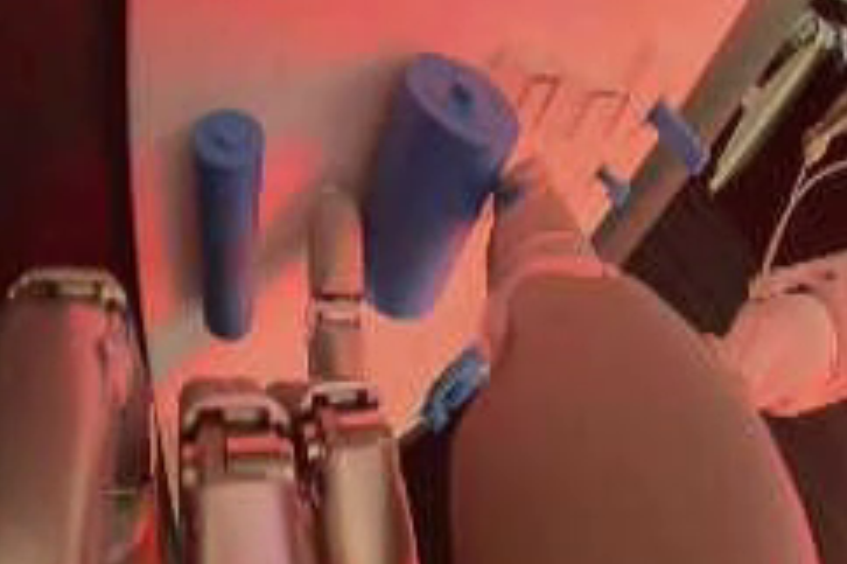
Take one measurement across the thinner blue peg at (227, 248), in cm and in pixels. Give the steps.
Actual size ≈ 4.8 cm
Edges: (227, 110), (227, 338)
Size in the image = 338 - 110 = 228 px
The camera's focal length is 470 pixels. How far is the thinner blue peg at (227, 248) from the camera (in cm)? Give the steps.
Depth = focal length · actual size / size in the image = 470 · 4.8 / 228 = 9.9 cm
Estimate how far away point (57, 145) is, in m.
0.07
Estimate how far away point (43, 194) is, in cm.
7.4
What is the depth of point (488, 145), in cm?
11.0
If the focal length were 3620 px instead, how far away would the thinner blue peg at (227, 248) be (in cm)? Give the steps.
Depth = focal length · actual size / size in the image = 3620 · 4.8 / 228 = 76.2 cm
